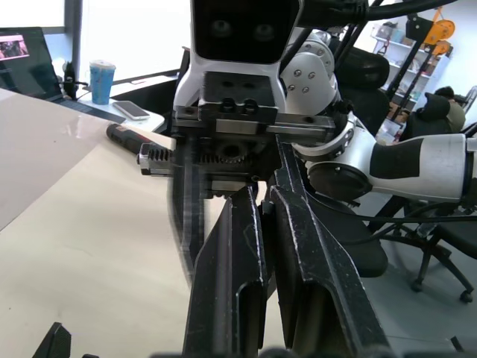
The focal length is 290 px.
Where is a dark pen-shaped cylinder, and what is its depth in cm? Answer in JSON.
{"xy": [127, 136], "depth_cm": 56.5}
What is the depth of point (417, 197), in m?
0.296
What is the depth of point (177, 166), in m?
0.130
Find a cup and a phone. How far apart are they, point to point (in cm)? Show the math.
Cup: at (98, 78), depth ≈ 98.4 cm
Phone: at (133, 110), depth ≈ 101.7 cm
Difference across the image ≈ 14.8 cm
Depth difference = 101.7 - 98.4 = 3.3 cm
Straight-line distance = sqrt(difference across the image^2 + depth difference^2) = sqrt(14.8^2 + 3.3^2) = 15.2 cm
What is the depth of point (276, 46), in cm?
13.3
